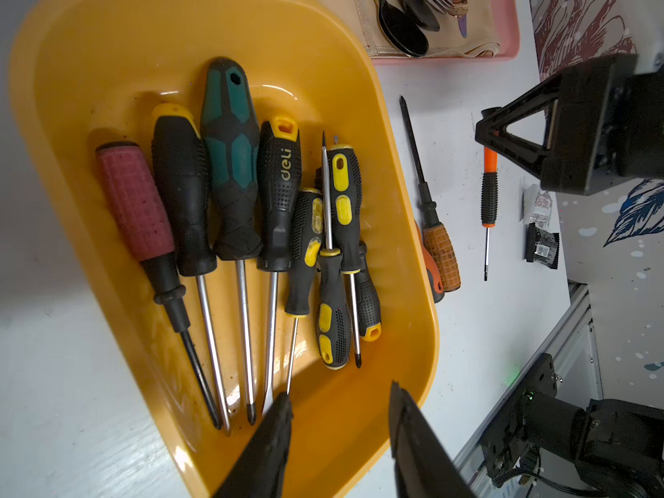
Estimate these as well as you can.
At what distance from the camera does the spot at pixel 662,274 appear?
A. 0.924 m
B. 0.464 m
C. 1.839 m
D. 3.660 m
B
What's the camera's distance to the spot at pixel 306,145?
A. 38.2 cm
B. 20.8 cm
B
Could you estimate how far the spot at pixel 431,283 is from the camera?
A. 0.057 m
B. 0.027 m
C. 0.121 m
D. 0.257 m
D
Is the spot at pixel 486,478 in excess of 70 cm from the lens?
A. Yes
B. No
B
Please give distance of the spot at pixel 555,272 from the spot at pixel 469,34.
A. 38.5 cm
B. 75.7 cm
A
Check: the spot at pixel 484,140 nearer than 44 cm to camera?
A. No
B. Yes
B
